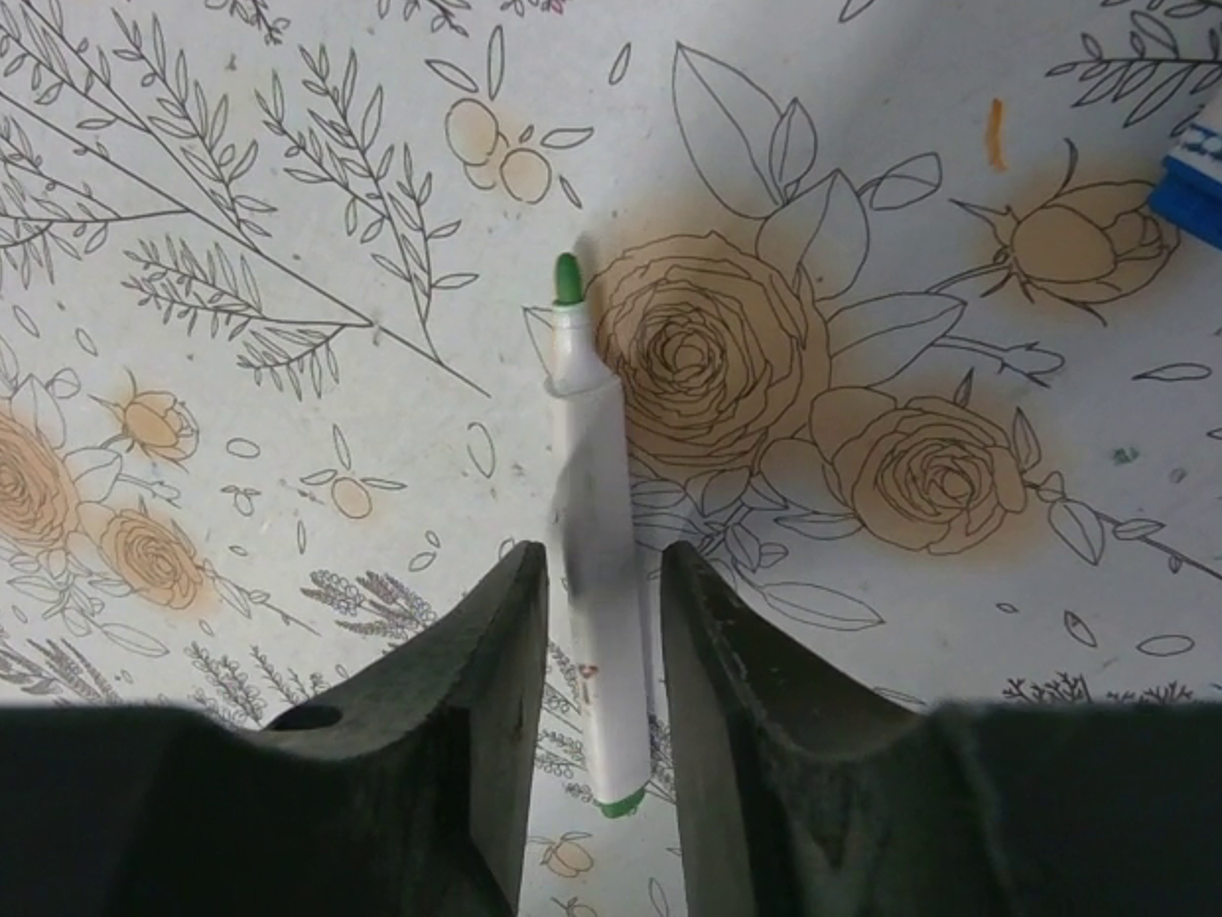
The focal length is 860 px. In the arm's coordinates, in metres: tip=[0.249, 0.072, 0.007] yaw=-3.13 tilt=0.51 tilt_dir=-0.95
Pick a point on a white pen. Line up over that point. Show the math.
White pen: pixel (590, 541)
Going straight down, the gripper lands at: (602, 558)
Offset right in the picture: about -0.001 m
Offset up in the picture: about 0.005 m
Picture right, in the arm's axes = (cos(yaw), sin(yaw)) = (cos(-3.13), sin(-3.13)) = (-1.000, -0.012)
Picture up, in the arm's axes = (-sin(yaw), cos(yaw)) = (0.012, -1.000)
Move = offset right * picture right + offset up * picture up = -0.001 * (-1.000, -0.012) + 0.005 * (0.012, -1.000) = (0.001, -0.005) m
Target = tip + move = (0.249, 0.072) + (0.001, -0.005) = (0.250, 0.067) m
Distance to move = sqrt(0.001^2 + (-0.005)^2) = 0.005 m
Lined up before moving (within 0.02 m)? 0.005 < 0.02, so yes
